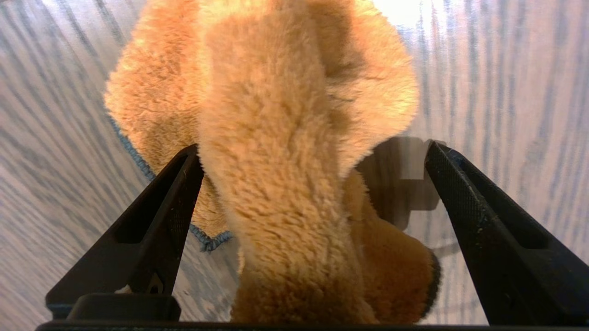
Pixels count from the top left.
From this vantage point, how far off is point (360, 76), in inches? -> around 3.7 inches
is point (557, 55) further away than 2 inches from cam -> yes
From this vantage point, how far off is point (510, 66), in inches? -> around 4.1 inches
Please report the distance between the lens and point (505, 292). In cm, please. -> around 7.5 centimetres
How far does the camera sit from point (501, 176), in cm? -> around 12.6 centimetres
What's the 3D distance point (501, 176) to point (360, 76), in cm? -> around 8.4 centimetres
